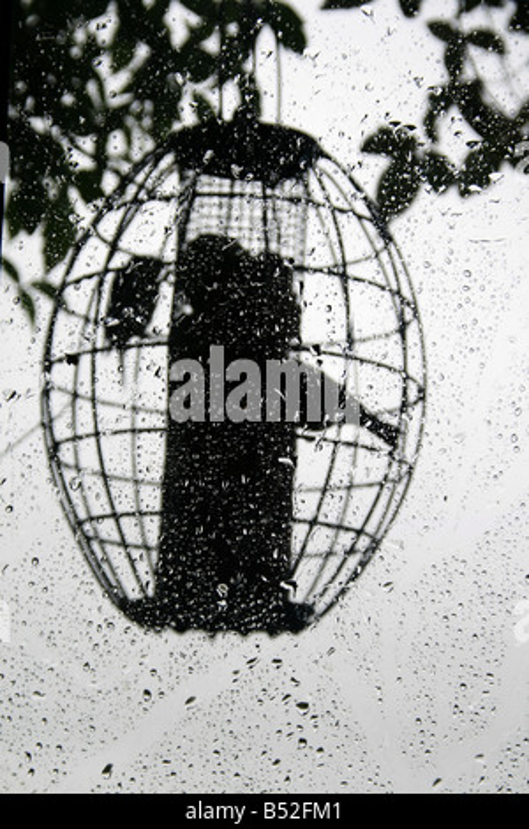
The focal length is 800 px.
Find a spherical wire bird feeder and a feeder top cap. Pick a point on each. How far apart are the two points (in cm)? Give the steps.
Spherical wire bird feeder: at (244, 306), depth ≈ 49.0 cm
Feeder top cap: at (245, 150), depth ≈ 49.3 cm
Difference in the image plane ≈ 9.5 cm
Depth difference = 49.3 − 49.0 = 0.3 cm
Distance = √(difference in the image plane² + depth difference²) = √(9.5² + 0.3²) = 9.5 cm
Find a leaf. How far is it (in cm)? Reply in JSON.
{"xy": [59, 231], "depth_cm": 50.1}
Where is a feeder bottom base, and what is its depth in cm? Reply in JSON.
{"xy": [223, 618], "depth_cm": 47.4}
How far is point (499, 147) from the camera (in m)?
0.500
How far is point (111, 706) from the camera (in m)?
0.471
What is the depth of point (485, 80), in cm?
49.6
